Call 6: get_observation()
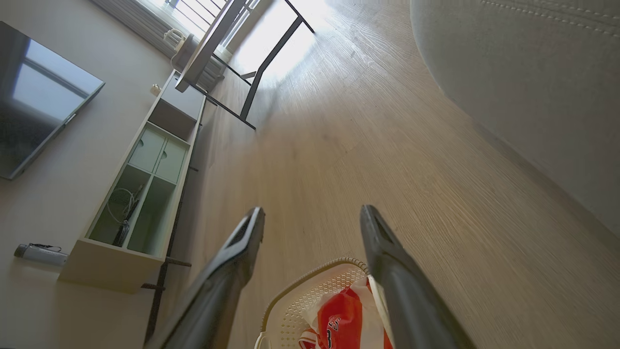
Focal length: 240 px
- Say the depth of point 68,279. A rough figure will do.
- ~1.1 metres
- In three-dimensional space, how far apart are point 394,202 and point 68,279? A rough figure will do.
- ~1.6 metres
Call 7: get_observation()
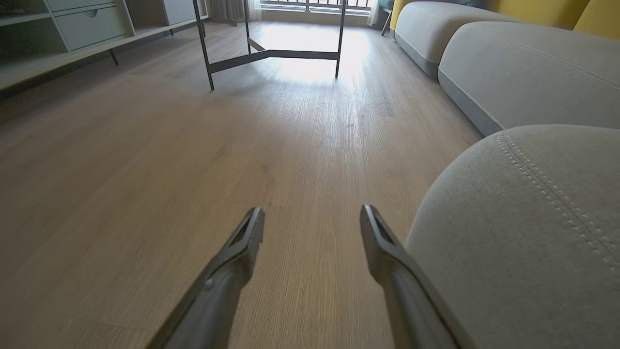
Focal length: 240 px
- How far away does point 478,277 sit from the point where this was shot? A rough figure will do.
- ~0.2 metres
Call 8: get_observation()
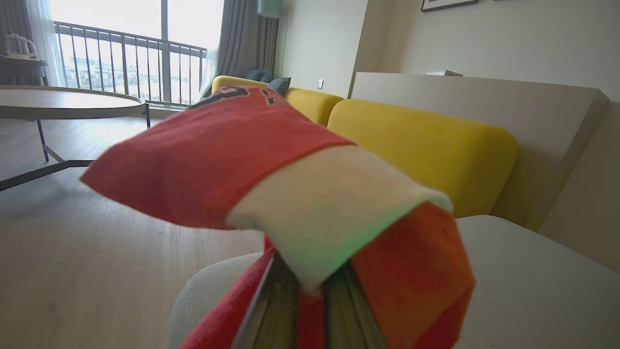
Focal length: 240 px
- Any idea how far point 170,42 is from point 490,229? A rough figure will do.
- ~3.6 metres
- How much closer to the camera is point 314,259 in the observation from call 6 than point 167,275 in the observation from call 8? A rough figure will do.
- 0.1 metres
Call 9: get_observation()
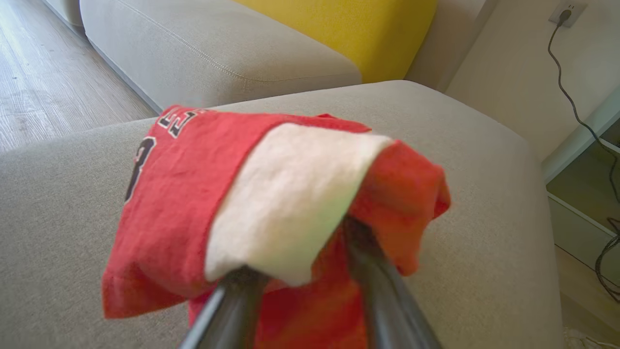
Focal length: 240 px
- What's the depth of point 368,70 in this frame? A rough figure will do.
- ~0.8 metres
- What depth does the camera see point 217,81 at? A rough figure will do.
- ~0.5 metres
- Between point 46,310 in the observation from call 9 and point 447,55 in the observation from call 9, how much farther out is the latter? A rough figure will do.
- ~0.7 metres
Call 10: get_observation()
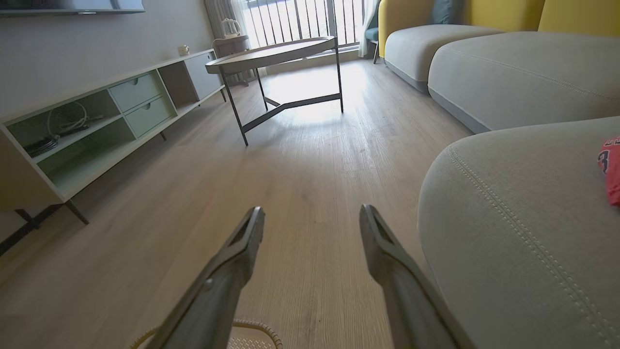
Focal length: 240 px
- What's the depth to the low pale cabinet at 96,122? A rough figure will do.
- ~1.2 metres
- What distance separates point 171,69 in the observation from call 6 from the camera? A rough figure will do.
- ~2.8 metres
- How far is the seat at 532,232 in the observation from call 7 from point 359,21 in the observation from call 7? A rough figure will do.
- ~3.3 metres
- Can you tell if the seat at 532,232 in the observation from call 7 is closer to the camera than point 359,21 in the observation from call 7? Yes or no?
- yes
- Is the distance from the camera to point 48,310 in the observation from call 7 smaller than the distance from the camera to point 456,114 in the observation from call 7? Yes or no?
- yes
